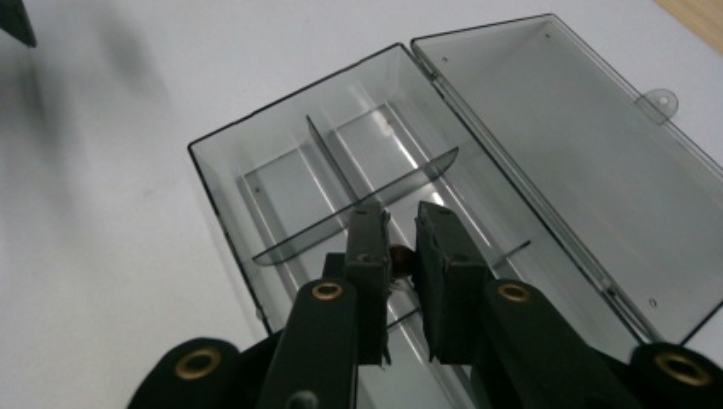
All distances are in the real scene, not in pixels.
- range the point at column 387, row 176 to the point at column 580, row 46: 6.2 in
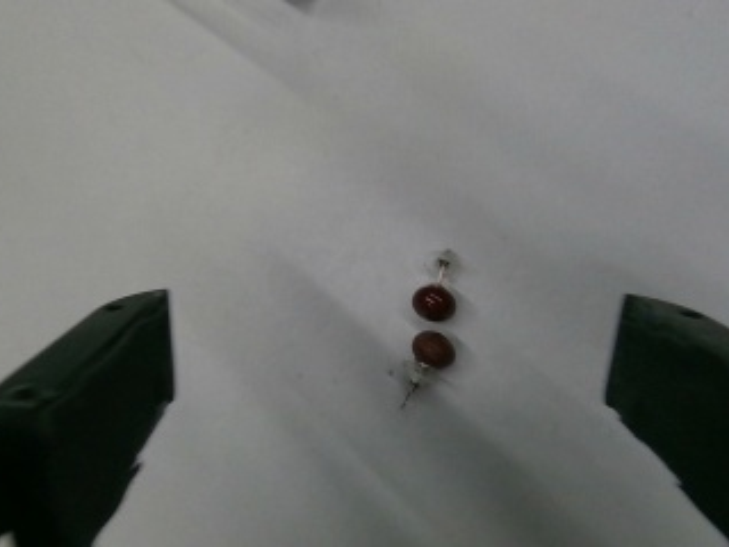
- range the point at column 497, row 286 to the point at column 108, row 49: 6.4 in
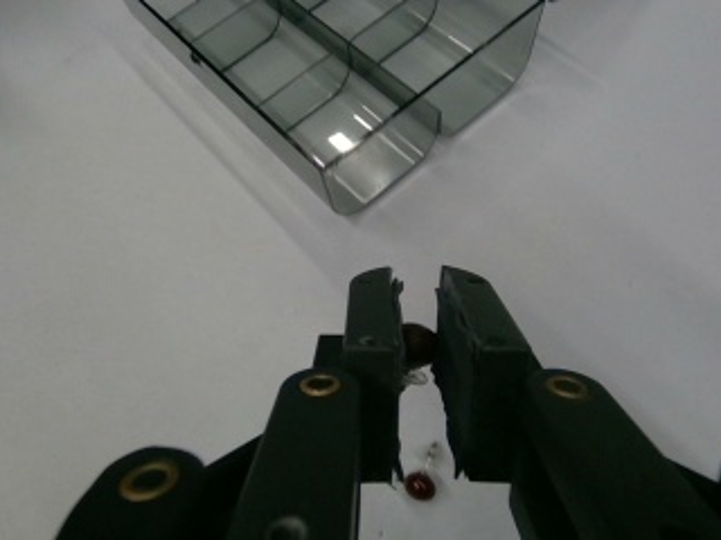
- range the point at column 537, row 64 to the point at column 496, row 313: 8.1 in
